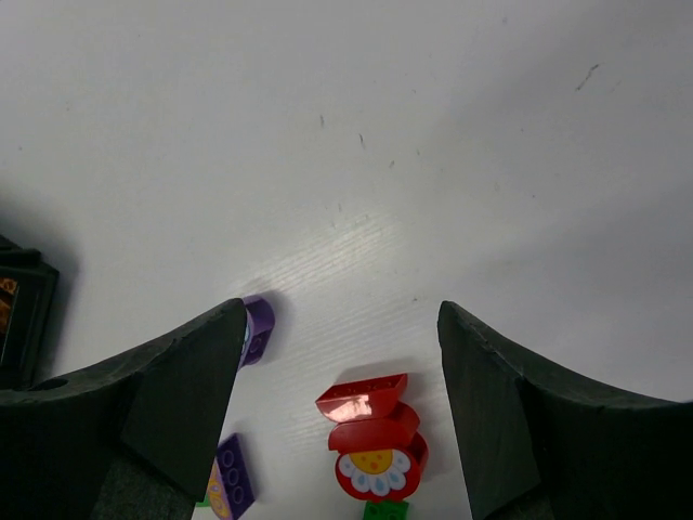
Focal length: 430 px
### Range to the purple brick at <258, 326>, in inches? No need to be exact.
approximately 13 in

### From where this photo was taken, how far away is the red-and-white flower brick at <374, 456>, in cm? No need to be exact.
approximately 30 cm

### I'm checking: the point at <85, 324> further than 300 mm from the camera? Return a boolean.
true

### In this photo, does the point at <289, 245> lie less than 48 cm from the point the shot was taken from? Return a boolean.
true

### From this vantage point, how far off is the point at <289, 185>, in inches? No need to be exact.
approximately 13 in

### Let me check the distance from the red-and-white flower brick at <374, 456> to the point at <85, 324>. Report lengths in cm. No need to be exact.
approximately 33 cm

